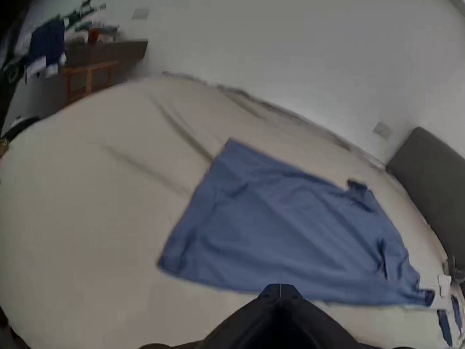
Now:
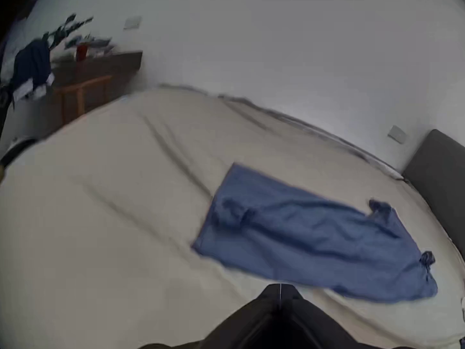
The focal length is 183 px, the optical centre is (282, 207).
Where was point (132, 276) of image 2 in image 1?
[143, 207]
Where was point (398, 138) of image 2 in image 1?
[383, 133]
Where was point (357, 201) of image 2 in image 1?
[336, 178]
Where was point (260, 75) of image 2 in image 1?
[256, 69]
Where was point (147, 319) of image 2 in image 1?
[151, 237]
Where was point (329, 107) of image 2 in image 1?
[319, 101]
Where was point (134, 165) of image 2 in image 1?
[146, 134]
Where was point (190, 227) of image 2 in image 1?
[193, 178]
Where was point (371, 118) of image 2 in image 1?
[358, 113]
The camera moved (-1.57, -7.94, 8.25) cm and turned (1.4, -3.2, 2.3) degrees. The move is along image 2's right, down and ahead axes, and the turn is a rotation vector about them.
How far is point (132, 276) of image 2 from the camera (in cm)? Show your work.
In image 1: (143, 207)
Lens distortion: too large to triangulate
Estimated depth ≈ 18.5 cm
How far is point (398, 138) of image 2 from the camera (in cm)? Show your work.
In image 1: (383, 133)
Lens distortion: too large to triangulate
Estimated depth ≈ 119.0 cm
